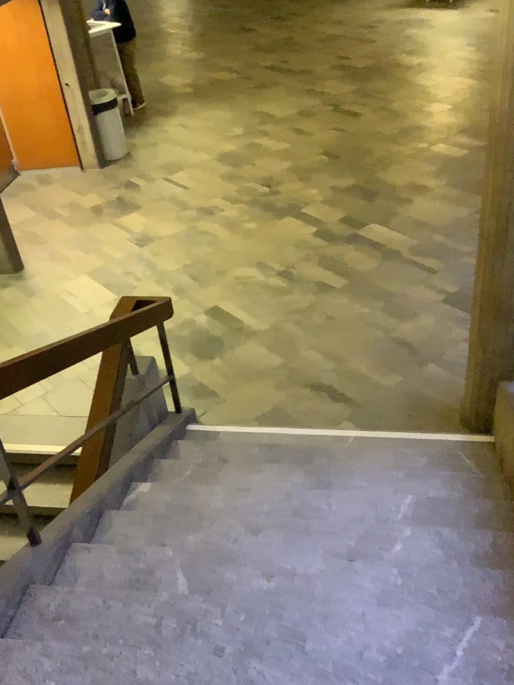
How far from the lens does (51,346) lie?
121 inches

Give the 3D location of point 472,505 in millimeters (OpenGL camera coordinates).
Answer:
(1030, -783, -3497)

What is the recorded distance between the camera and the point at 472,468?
157 inches

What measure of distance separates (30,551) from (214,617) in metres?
0.82

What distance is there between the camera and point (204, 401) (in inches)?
192

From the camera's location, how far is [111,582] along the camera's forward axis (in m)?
2.83

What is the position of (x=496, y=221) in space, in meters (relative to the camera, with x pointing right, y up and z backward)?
(1.24, 0.63, -3.80)

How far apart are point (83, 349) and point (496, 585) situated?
1922mm

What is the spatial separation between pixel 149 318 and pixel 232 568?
144 centimetres

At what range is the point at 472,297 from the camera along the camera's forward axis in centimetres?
416

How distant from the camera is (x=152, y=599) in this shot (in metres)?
2.70

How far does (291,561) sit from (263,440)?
1.52 metres

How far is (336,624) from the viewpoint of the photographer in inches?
98.9

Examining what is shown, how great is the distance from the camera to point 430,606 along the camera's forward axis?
2.60 meters

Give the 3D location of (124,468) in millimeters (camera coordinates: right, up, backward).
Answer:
(-700, -664, -3909)

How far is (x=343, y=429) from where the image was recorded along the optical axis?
4.66m
